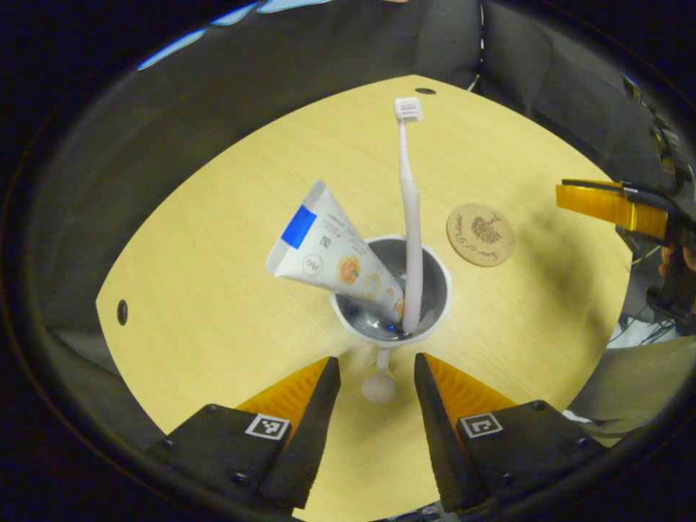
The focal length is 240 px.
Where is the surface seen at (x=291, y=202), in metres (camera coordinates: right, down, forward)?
(-0.085, -0.097, 0.327)

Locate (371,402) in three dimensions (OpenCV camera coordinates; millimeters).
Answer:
(20, 171, 203)

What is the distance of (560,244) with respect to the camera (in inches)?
9.33

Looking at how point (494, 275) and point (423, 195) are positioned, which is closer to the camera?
point (494, 275)

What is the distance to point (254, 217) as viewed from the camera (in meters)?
0.328

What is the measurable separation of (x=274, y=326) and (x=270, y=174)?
0.280m

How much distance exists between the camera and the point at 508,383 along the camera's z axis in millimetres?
181

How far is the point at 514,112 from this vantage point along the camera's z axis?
0.401 m

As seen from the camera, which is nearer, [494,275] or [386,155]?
[494,275]

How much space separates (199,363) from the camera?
249 mm

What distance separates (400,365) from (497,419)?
0.560 feet

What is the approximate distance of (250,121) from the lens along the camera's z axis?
0.424m

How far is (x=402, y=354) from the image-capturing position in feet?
0.721

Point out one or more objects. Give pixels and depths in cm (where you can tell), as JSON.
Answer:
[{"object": "white cup", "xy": [434, 293]}, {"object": "round coaster", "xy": [481, 234], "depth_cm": 25.4}, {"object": "toothpaste", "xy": [328, 246]}, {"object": "pale wooden desktop", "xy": [216, 304], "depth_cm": 28.0}, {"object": "toothbrush", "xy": [409, 217]}]

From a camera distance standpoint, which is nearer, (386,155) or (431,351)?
(431,351)

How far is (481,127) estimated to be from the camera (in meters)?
0.361

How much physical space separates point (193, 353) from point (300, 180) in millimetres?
341

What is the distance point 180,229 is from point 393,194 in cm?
38.3
